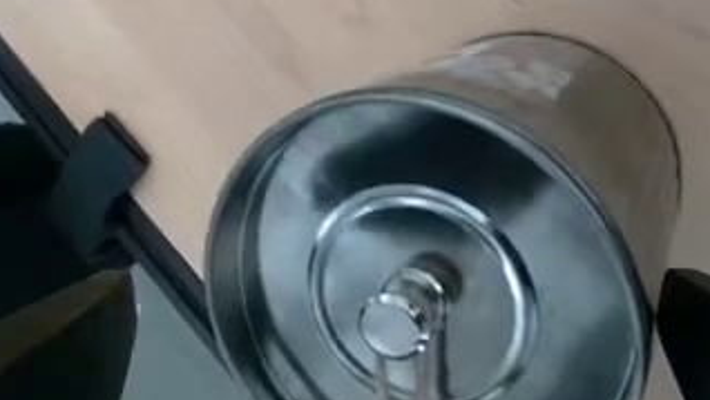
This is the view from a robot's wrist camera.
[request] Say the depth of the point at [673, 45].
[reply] 16.8 centimeters or so.
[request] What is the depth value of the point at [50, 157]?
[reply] That's 27.6 centimeters.
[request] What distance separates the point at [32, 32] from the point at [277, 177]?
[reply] Around 18.7 centimeters.
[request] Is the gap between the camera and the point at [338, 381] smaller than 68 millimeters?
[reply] no
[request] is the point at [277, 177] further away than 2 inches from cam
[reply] yes
